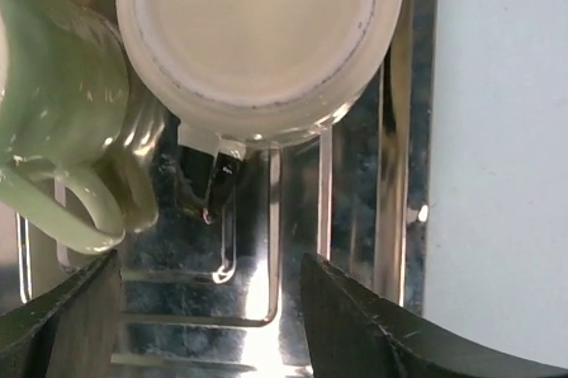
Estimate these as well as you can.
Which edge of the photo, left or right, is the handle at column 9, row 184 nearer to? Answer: left
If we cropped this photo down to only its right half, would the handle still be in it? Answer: no
